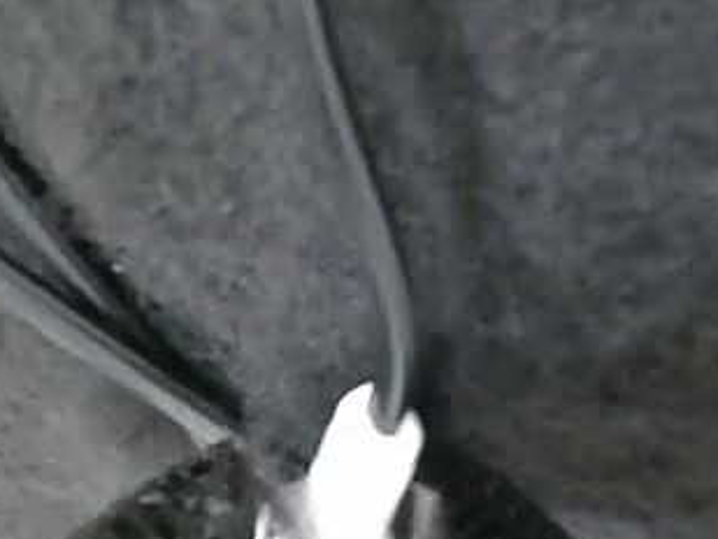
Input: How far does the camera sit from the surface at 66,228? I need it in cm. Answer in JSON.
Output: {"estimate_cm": 11}
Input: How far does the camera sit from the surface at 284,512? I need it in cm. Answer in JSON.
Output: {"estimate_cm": 12}
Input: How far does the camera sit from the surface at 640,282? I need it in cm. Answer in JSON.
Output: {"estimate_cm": 10}
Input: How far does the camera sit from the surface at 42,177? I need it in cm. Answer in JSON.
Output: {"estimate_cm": 11}
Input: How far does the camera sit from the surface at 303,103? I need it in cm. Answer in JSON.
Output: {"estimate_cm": 9}
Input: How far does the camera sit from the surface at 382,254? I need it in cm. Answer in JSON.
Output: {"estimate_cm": 10}
